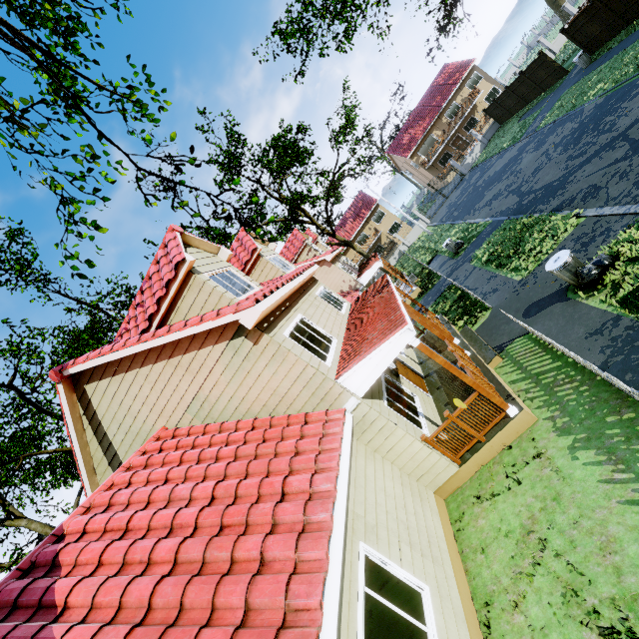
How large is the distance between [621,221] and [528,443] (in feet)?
22.3

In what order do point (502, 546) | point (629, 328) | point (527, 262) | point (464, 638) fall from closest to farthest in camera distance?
point (464, 638) → point (502, 546) → point (629, 328) → point (527, 262)

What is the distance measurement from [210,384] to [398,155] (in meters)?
48.1

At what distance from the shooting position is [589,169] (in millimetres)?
11945

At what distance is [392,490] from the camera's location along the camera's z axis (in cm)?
675

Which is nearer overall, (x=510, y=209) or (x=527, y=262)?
(x=527, y=262)

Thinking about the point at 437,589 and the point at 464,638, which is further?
the point at 437,589

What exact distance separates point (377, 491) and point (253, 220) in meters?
8.00

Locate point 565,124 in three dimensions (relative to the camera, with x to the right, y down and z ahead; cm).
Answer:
(1331, -1056, 1728)

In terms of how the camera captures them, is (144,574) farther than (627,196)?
No

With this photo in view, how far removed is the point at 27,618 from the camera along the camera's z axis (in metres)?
4.06

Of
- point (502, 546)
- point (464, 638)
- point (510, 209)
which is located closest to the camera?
point (464, 638)

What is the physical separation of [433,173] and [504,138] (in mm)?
17144

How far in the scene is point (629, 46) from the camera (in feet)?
51.7

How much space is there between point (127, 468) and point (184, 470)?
1619mm

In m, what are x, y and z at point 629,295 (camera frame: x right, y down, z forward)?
(6.64, -0.52, 6.84)

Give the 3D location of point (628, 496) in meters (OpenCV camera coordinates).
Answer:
(4.48, 2.57, 4.64)

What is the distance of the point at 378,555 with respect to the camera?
5156 millimetres

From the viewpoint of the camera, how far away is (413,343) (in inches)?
267

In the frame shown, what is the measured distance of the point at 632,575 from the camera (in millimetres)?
4066

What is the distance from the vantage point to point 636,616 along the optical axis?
150 inches

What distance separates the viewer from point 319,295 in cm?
1286

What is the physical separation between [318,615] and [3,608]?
14.3 ft
